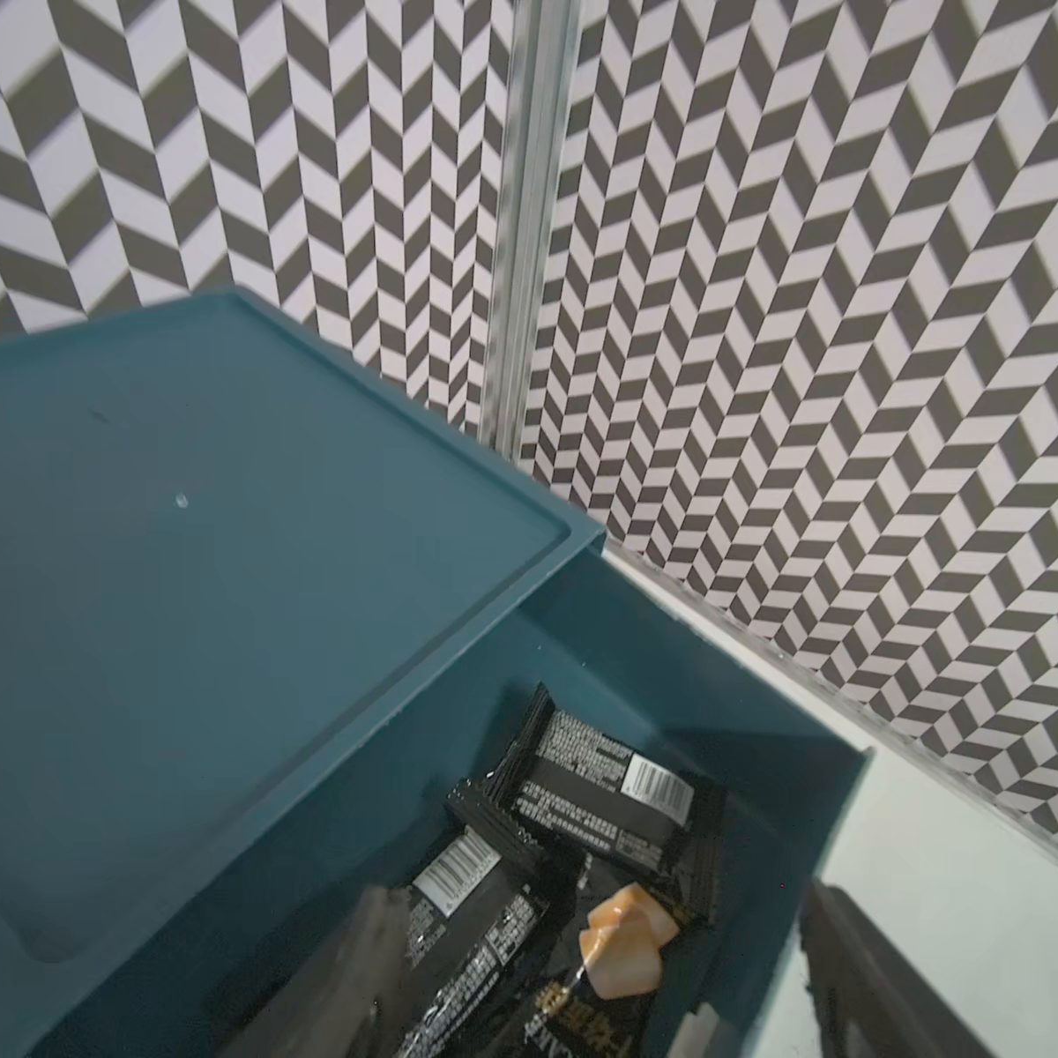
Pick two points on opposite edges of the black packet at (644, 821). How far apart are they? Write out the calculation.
Real size ≈ 8.2 cm
Edge pixels: (509, 744), (718, 864)
Size in pixels = √((718 - 509)² + (864 - 744)²) = 241 px
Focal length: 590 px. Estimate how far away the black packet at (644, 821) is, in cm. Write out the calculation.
Distance = focal length · real size / size in pixels = 590 · 8.2 / 241 = 20.1 cm
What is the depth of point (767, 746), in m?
0.223
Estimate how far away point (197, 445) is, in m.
0.206
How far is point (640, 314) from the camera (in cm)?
50.2
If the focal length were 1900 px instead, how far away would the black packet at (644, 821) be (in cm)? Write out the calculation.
Distance = focal length · real size / size in pixels = 1900 · 8.2 / 241 = 64.6 cm
